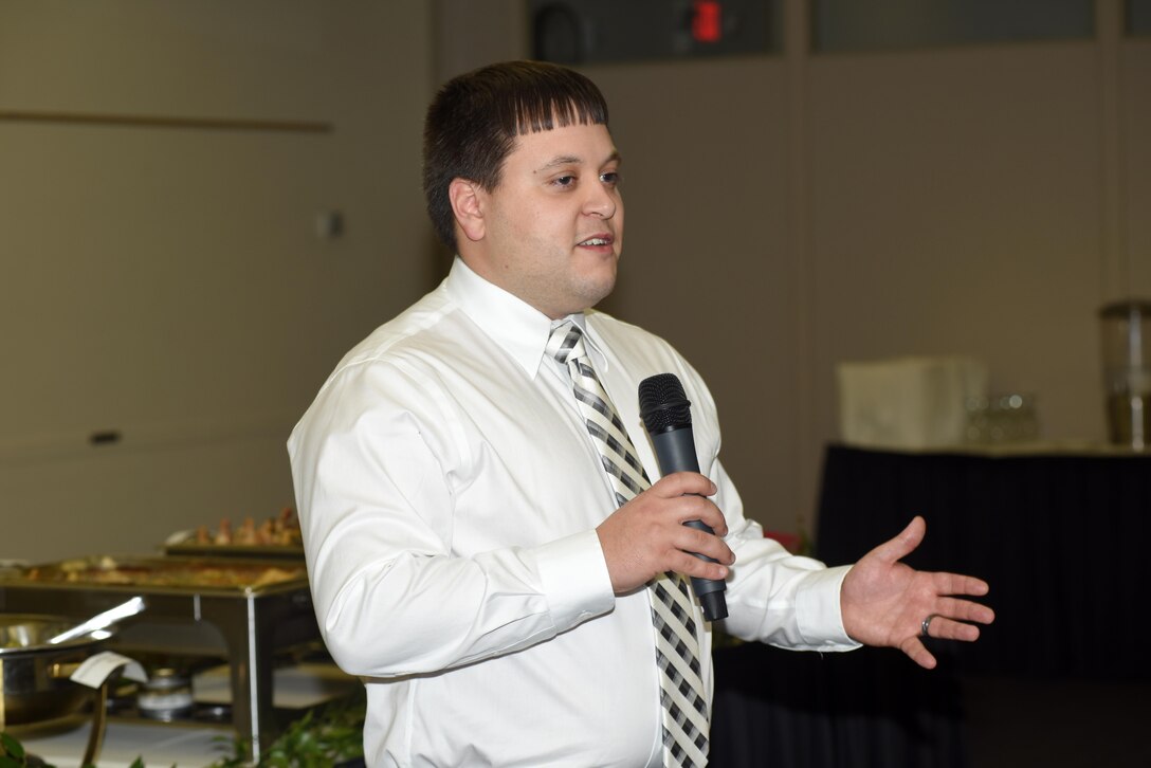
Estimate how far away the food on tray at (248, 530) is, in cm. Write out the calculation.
Endpoints: (169, 544), (301, 542)
Real size ≈ 28.5 cm
Size in the image = √((301 - 169)² + (544 - 542)²) = 132 px
Focal length ≈ 2860 px
Distance from the camera = focal length × real size / size in the image = 2860 × 28.5 / 132 = 617.5 cm
